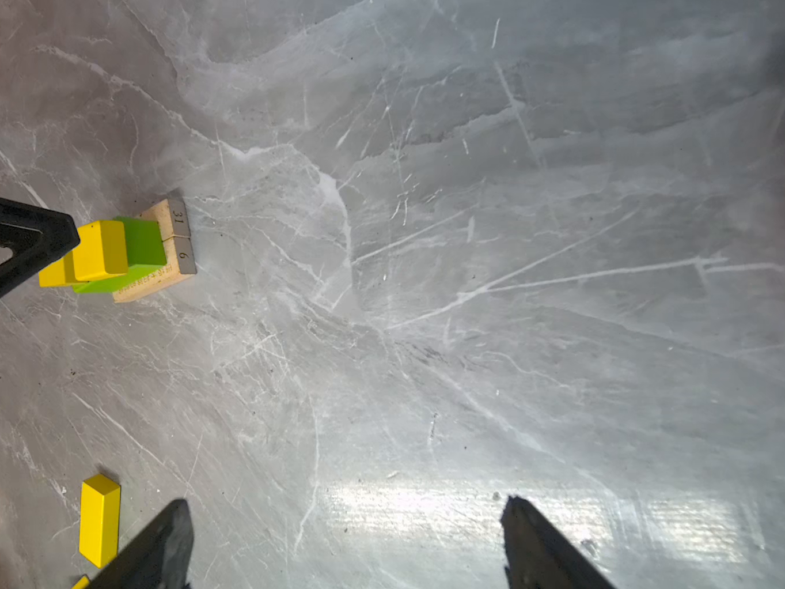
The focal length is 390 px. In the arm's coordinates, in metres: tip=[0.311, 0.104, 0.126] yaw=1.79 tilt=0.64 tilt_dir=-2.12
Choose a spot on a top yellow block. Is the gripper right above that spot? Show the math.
Top yellow block: pixel (101, 252)
Spot straight below the gripper: (452, 397)
Gap right in the image ≈ -0.187 m
Gap up in the image ≈ 0.070 m
Image right, in the arm's axes = (cos(yaw), sin(yaw)) = (cos(1.79), sin(1.79)) = (-0.217, 0.976)
Image up, in the arm's axes = (-sin(yaw), cos(yaw)) = (-0.976, -0.217)
Move = gap right × image right + gap up × image up = -0.187 × (-0.217, 0.976) + 0.070 × (-0.976, -0.217) = (-0.028, -0.198) m
New position = tip + move = (0.311, 0.104) + (-0.028, -0.198) = (0.283, -0.094) m
Distance to move = √((-0.028)² + (-0.198)²) = 0.200 m
Lined up (within 0.02 m)? 0.200 ≥ 0.02, so no
